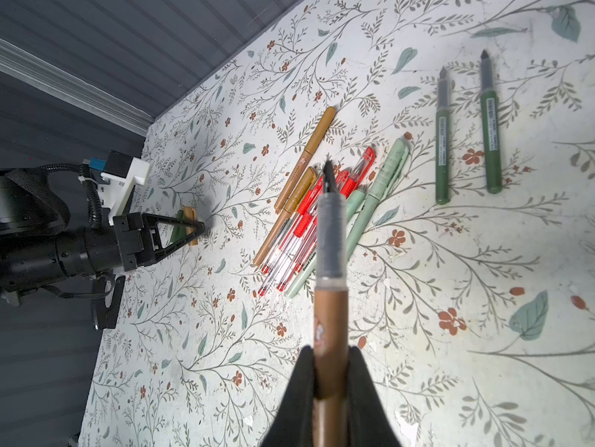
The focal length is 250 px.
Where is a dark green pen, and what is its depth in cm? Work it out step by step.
Position in the image: (490, 101)
Edge pixels: (486, 51), (494, 193)
Apparent size = √((494 - 486)² + (193 - 51)²) = 142 px
Real size ≈ 12.1 cm
Depth = focal length × real size / apparent size = 250 × 12.1 / 142 = 21.3 cm
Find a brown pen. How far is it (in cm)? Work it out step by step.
Position in the image: (328, 114)
Edge pixels: (276, 210), (333, 107)
Apparent size = √((333 - 276)² + (210 - 107)²) = 118 px
Real size ≈ 13.9 cm
Depth = focal length × real size / apparent size = 250 × 13.9 / 118 = 29.4 cm
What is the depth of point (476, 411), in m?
0.173
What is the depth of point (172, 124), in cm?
60.8
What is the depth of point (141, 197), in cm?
61.8
